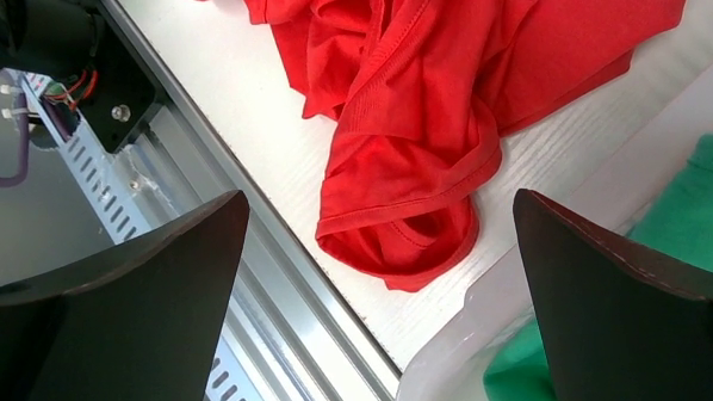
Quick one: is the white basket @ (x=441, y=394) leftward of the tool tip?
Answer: nope
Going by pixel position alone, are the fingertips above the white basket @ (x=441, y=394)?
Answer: yep
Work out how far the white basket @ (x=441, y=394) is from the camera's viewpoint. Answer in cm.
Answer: 16.9cm
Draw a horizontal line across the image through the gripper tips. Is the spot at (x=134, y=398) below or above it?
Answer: below
